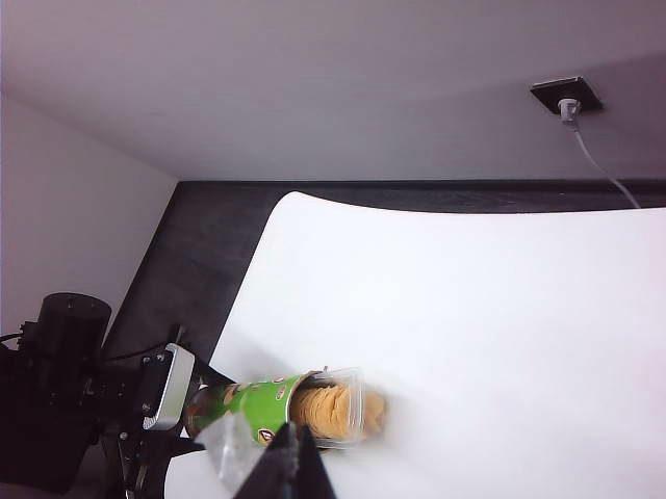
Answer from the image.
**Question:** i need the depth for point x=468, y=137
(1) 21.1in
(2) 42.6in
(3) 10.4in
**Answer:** 2

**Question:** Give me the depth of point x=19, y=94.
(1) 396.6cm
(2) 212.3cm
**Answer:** 2

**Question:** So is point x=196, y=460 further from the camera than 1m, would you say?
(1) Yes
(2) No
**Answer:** 2

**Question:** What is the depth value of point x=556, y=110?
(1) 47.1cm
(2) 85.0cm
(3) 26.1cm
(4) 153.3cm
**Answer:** 2

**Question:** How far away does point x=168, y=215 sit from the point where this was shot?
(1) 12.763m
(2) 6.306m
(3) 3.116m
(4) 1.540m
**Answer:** 3

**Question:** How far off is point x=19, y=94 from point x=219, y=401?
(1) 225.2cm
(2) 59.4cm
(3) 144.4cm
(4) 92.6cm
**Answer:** 1

